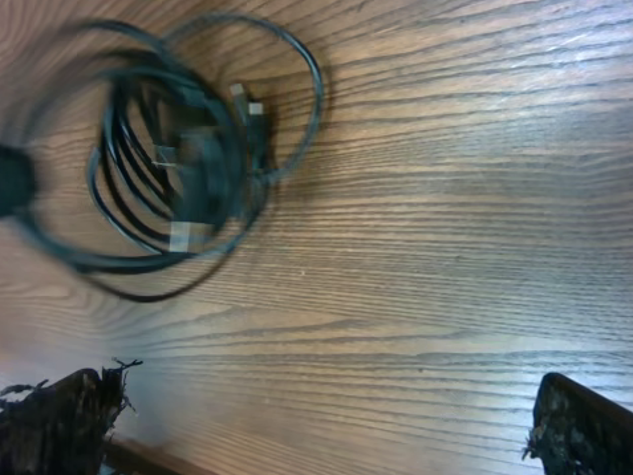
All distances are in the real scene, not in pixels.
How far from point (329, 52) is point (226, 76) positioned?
80 mm

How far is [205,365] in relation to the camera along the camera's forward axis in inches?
15.01

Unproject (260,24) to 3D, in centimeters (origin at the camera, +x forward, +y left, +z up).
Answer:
(25.8, 3.3, 12.8)

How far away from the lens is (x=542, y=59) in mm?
184

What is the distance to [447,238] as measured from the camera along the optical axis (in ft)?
0.76

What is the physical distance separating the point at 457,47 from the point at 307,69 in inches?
3.41

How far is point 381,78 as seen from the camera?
8.93 inches

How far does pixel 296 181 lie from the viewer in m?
0.28

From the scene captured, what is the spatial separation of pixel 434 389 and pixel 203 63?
258 millimetres

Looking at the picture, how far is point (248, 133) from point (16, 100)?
314 millimetres

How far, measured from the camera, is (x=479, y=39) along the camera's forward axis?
196mm

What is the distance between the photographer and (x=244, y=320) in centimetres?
33.7

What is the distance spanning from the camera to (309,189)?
271 millimetres

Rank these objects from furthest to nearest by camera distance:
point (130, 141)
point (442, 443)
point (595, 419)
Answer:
point (130, 141), point (442, 443), point (595, 419)

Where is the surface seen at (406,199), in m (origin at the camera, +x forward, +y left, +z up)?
(0.237, -0.050, 0.021)

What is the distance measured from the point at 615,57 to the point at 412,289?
0.15m

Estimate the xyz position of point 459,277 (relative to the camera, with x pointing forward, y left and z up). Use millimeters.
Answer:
(232, -78, -22)

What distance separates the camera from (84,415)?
3.30 inches

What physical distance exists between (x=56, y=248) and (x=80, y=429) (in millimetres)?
460

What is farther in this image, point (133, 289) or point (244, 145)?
point (133, 289)

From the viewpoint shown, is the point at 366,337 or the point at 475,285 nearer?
the point at 475,285

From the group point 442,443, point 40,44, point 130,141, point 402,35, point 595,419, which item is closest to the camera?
point 595,419
